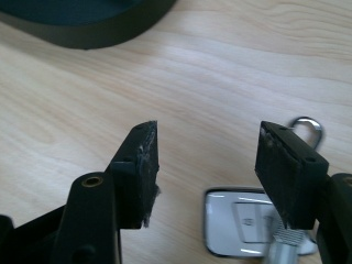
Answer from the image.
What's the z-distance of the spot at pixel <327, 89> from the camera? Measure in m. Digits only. 0.155
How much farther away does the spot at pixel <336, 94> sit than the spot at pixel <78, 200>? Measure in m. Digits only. 0.092
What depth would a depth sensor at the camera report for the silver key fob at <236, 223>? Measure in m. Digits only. 0.134
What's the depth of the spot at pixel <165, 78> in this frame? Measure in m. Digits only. 0.166
